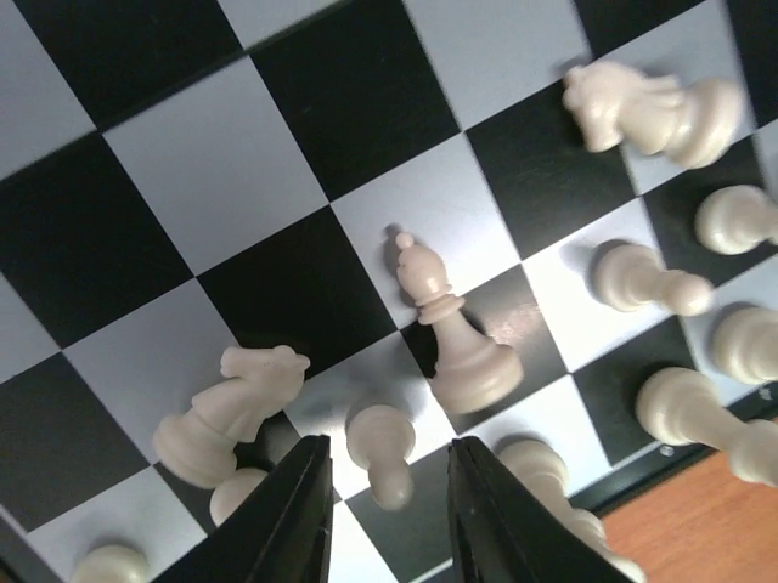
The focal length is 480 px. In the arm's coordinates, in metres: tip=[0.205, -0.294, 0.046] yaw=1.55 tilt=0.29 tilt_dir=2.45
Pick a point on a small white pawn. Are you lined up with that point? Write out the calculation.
Small white pawn: at (379, 434)
Where the gripper would land: (391, 466)
Gap right in the picture ≈ -0.001 m
Gap up in the picture ≈ 0.002 m
Picture right, in the arm's axes = (cos(yaw), sin(yaw)) = (cos(1.55), sin(1.55)) = (0.021, 1.000)
Picture up, in the arm's axes = (-sin(yaw), cos(yaw)) = (-1.000, 0.021)
Move = gap right × picture right + gap up × picture up = -0.001 × (0.021, 1.000) + 0.002 × (-1.000, 0.021) = (-0.002, -0.001) m
New position = tip + move = (0.205, -0.294) + (-0.002, -0.001) = (0.203, -0.295) m
Length of the move = √((-0.002)² + (-0.001)²) = 0.002 m
Lined up (within 0.02 m)? 0.002 < 0.02, so yes
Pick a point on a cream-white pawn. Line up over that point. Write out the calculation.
Cream-white pawn: at (736, 219)
Where the gripper would land: (391, 466)
Gap right in the picture ≈ 0.079 m
Gap up in the picture ≈ 0.048 m
Picture right, in the arm's axes = (cos(yaw), sin(yaw)) = (cos(1.55), sin(1.55)) = (0.021, 1.000)
Picture up, in the arm's axes = (-sin(yaw), cos(yaw)) = (-1.000, 0.021)
Move = gap right × picture right + gap up × picture up = 0.079 × (0.021, 1.000) + 0.048 × (-1.000, 0.021) = (-0.046, 0.080) m
New position = tip + move = (0.205, -0.294) + (-0.046, 0.080) = (0.159, -0.214) m
Length of the move = √((-0.046)² + 0.080²) = 0.092 m
Lined up to begin with (within 0.02 m)? 0.092 ≥ 0.02, so no
